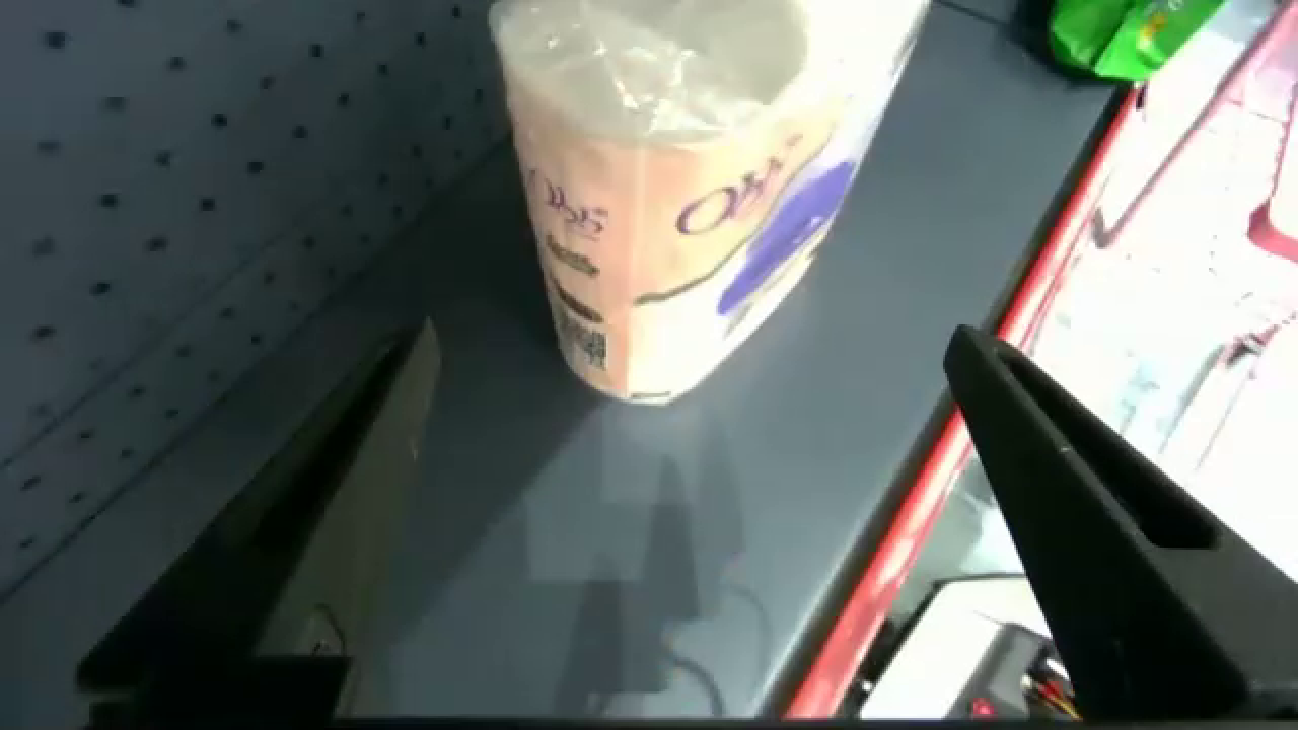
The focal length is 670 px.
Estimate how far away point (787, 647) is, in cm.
27.5
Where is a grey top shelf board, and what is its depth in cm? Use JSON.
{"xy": [633, 534], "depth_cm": 29.7}
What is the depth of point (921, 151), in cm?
37.6
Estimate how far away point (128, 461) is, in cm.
31.1
